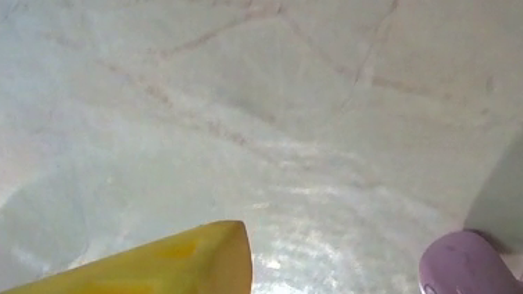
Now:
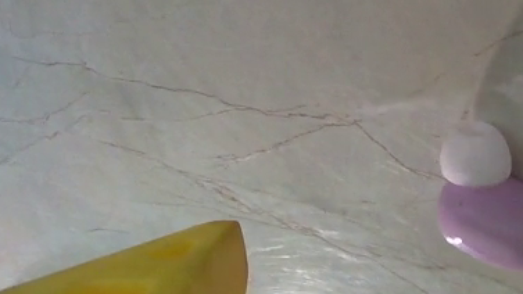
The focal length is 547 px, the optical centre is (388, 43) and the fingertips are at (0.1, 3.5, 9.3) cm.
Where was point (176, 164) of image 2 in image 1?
[109, 59]
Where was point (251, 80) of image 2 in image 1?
out of view
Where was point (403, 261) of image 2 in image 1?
[331, 176]
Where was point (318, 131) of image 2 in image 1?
[244, 21]
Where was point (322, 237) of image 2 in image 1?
[252, 146]
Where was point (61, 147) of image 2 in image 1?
[2, 39]
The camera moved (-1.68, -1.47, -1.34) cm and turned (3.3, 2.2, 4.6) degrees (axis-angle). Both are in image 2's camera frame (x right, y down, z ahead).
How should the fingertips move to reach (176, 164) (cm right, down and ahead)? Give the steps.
In image 1: (109, 59)
Lens distortion: small
Corrected for the turn = (109, 59) rotated by (-3.3, -2.2, -4.6) degrees = (84, 115)
Parallax in x = 84 - 176 = -92 px
Pixels from centre = 84 - 388 = -304 px
Depth = (focal length * move right - pixels from centre * move ahead) / parallax = (547 * (-1.68) - (-304) * (-1.34)) / (-92) = (-918.96 - 407.36) / (-92) = -1326.32 / (-92) = 14.4 cm
Right of the camera = (x - centre x) * depth / focal length = (176 - 388) * 14.4 / 547 = -5.6 cm
Down from the camera = (y - centre y) * depth / focal length = (164 - 43) * 14.4 / 547 = 3.2 cm
From the fingertips = (right, down, depth) - fingertips = (-5.6, 3.2, 14.4) - (0.1, 3.5, 9.3) = (-5.7, -0.3, 5.1) cm
Between the fingers? no
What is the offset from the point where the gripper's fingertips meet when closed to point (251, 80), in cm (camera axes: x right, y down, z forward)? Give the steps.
In image 1: out of view, so can't triangulate
Depth ≈ 11.8 cm
Right of the camera = (x - centre x) * depth / focal length = (251 - 388) * 11.8 / 547 = -3.0 cm
Down from the camera = (y - centre y) * depth / focal length = (80 - 43) * 11.8 / 547 = 0.8 cm
From the fingertips = (right, down, depth) - fingertips = (-3.0, 0.8, 11.8) - (0.1, 3.5, 9.3) = (-3.1, -2.7, 2.5) cm
Between the fingers? no
